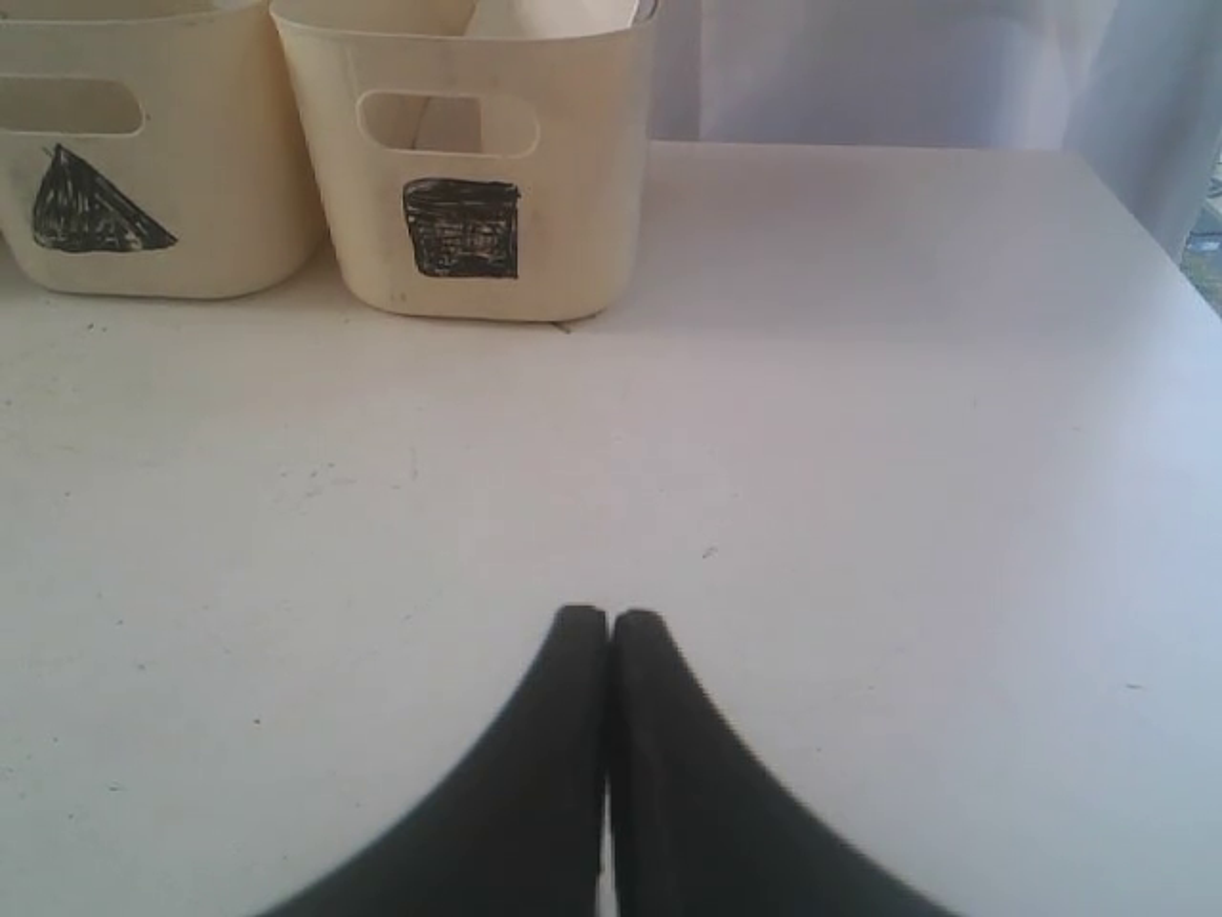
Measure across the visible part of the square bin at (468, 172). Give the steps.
Physical size ≈ 15.8 cm
Edge pixels: (312, 161), (644, 161)
Size in the image = 644 - 312 = 332 px
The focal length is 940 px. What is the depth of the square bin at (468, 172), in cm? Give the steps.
Distance = focal length * physical size / size in the image = 940 * 15.8 / 332 = 44.7 cm
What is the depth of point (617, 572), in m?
0.337
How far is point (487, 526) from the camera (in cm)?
36.0
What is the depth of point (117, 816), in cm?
26.8
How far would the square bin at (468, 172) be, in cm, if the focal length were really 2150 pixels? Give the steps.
Distance = focal length * physical size / size in the image = 2150 * 15.8 / 332 = 102.3 cm
